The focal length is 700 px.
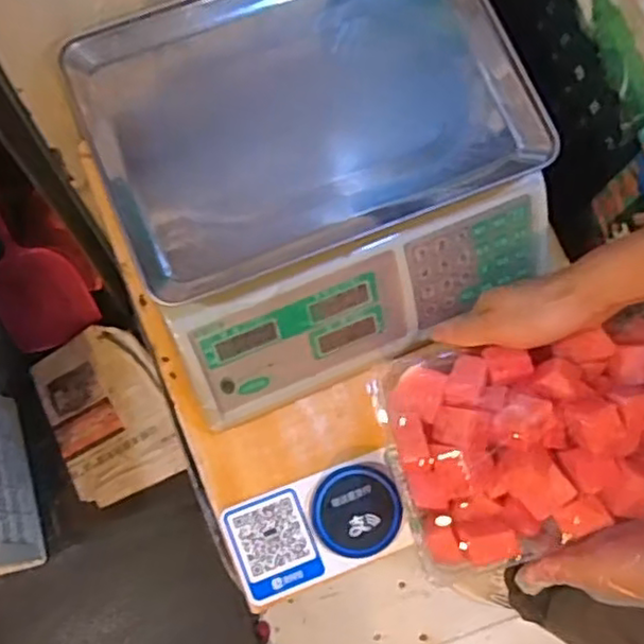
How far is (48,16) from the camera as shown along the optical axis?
1.843ft

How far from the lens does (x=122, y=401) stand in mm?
1183

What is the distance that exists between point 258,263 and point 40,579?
850 mm

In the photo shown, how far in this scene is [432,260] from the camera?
1.918ft

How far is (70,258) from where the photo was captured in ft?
3.804

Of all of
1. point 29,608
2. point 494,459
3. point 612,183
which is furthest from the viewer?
point 29,608

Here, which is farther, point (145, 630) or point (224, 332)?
point (145, 630)

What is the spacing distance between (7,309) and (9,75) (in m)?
0.652

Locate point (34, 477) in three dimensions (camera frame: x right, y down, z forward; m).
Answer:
(-0.493, 0.270, 1.143)

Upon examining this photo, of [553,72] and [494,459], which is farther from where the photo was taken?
[553,72]

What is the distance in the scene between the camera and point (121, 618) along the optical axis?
109.8cm

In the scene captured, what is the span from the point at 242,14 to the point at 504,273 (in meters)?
0.302

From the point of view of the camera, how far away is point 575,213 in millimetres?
764

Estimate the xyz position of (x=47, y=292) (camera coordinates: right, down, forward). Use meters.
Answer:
(-0.466, -0.046, 1.161)

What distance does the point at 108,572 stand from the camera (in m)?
1.118

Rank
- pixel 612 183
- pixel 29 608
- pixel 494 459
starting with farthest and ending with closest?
pixel 29 608
pixel 612 183
pixel 494 459

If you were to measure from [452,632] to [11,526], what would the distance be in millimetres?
766

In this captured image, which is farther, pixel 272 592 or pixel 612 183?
pixel 612 183

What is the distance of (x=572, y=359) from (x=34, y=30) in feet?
1.631

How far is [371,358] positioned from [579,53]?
0.364 metres

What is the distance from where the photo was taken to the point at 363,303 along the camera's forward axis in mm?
582

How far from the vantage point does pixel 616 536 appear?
1.667ft

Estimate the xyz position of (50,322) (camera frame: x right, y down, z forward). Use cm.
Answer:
(-47.0, 0.4, 118.2)
